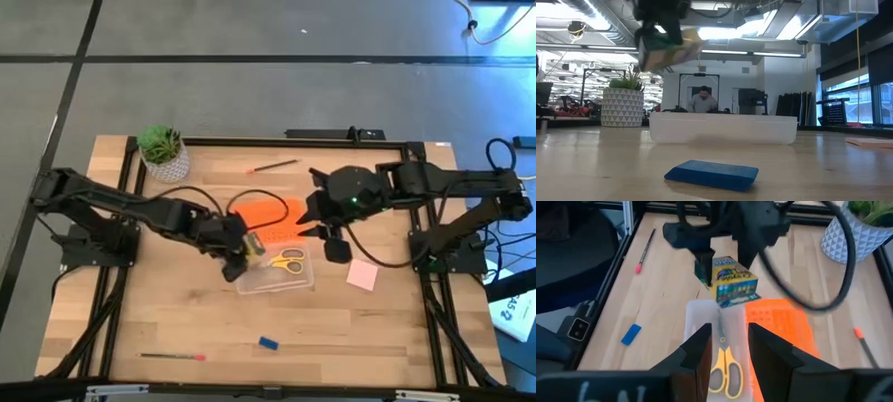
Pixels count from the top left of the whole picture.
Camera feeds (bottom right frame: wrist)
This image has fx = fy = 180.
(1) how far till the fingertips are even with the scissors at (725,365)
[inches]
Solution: 8.3 in
